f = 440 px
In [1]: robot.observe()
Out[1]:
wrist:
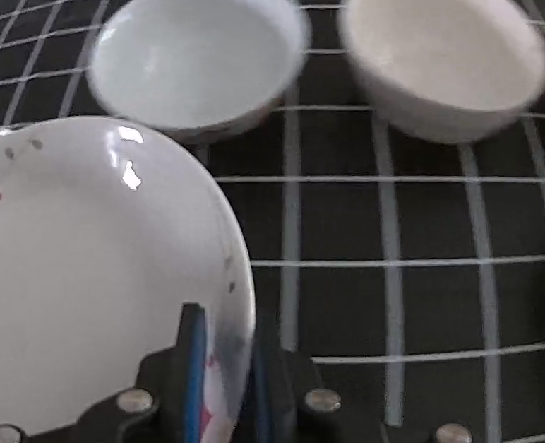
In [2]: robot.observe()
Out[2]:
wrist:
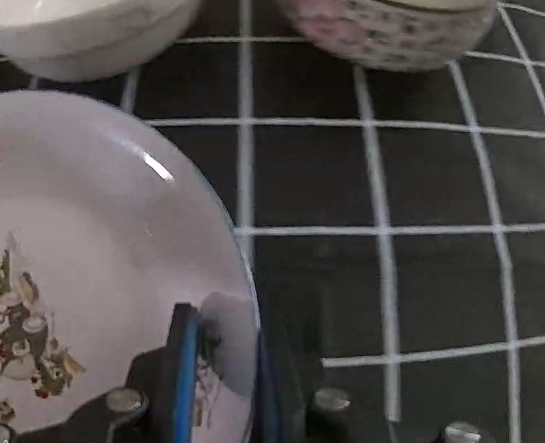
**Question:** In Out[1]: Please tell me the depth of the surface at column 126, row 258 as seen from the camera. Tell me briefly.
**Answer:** Looks like 151 millimeters.

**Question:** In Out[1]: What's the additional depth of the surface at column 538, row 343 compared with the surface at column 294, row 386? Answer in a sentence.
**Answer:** The surface at column 538, row 343 is 98 millimeters farther back.

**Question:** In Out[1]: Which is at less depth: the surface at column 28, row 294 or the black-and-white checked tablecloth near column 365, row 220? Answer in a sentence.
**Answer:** It looks like the surface at column 28, row 294 is nearer.

